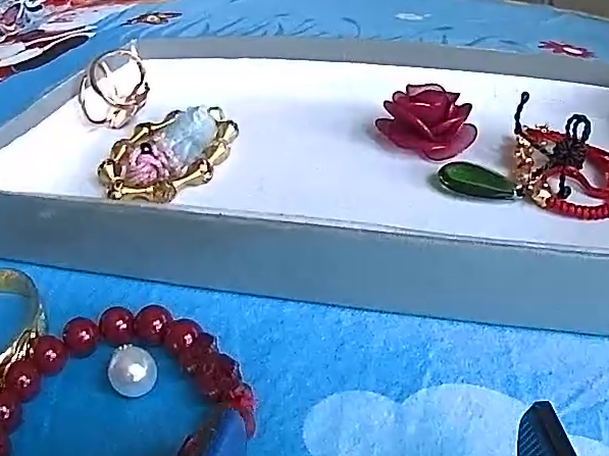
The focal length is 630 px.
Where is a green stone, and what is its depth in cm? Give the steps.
Position in the image: (465, 179)
Edges: (437, 173), (515, 188)
Span in pixels = sqrt((515 - 437)**2 + (188 - 173)**2) = 79 px
Actual span ~ 3.1 cm
Depth = focal length * actual span / span in pixels = 630 * 3.1 / 79 = 24.7 cm
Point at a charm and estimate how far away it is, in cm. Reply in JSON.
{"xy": [175, 151], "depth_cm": 24.7}
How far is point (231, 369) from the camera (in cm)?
15.9
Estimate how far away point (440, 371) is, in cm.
17.4
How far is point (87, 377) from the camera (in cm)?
16.8
